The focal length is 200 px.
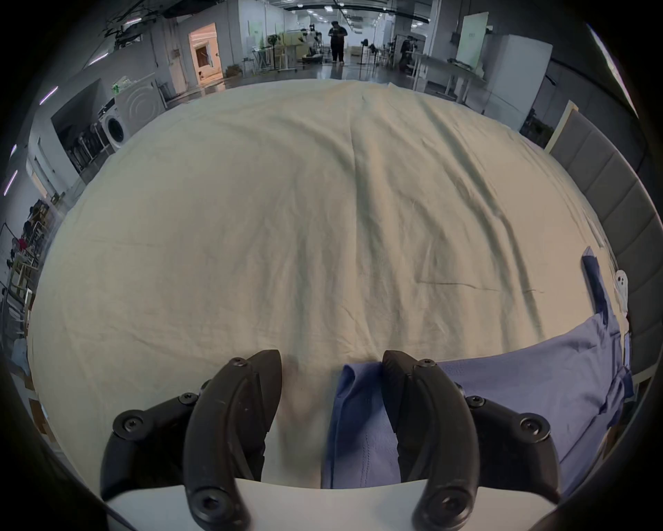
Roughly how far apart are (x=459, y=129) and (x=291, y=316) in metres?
0.462

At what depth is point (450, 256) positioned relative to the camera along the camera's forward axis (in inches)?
5.23

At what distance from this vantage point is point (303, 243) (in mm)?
137

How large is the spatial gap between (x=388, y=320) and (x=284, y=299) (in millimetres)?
71

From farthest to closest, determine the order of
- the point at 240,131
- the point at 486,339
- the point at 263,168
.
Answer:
1. the point at 240,131
2. the point at 263,168
3. the point at 486,339

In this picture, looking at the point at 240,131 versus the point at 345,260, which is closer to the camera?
the point at 345,260

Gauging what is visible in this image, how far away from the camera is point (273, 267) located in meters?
0.132

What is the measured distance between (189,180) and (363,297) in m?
0.229

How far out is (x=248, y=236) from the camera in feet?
0.459

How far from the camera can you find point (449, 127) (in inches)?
11.05

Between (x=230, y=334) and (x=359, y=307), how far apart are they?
0.094 metres

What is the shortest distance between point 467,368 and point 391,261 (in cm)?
11.3

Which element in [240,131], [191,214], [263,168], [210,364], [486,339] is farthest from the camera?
[240,131]

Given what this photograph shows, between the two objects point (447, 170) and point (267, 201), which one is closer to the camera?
point (267, 201)

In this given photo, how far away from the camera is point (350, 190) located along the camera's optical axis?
0.162 m

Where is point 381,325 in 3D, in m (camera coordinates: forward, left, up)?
(0.115, -0.031, -0.036)

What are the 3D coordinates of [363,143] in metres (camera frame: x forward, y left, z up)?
(0.206, -0.038, 0.147)

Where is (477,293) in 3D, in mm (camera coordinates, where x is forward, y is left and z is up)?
(122, -111, -21)

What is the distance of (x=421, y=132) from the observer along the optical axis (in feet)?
0.794

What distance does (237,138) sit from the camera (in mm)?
221

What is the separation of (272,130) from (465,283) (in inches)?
11.42

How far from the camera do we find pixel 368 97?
0.332m
